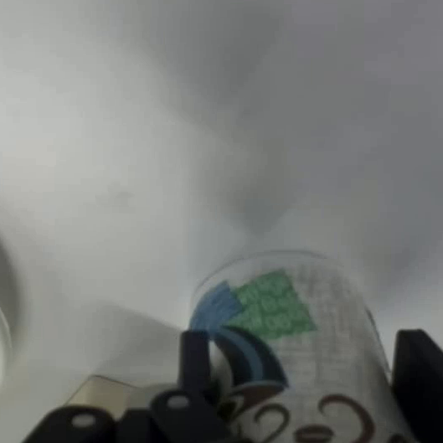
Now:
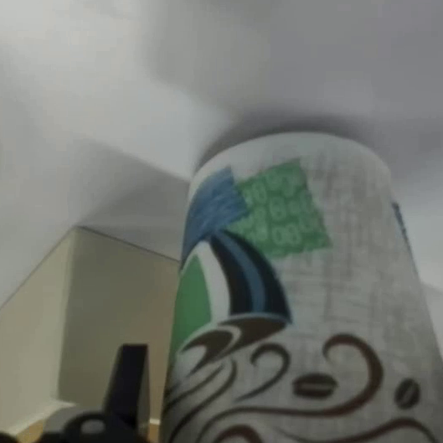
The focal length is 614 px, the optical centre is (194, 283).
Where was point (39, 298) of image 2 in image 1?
hidden
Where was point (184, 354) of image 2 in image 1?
out of view
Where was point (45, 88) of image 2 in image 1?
[72, 262]
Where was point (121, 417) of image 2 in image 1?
on the gripper
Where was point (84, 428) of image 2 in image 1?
on the gripper
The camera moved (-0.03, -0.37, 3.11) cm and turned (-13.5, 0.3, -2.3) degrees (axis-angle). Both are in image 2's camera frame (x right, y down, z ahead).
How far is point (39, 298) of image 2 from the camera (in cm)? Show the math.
In image 1: hidden, so can't triangulate
Estimated depth ≈ 22.9 cm
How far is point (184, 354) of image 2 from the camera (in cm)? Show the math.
In image 1: out of view, so can't triangulate
Estimated depth ≈ 14.8 cm
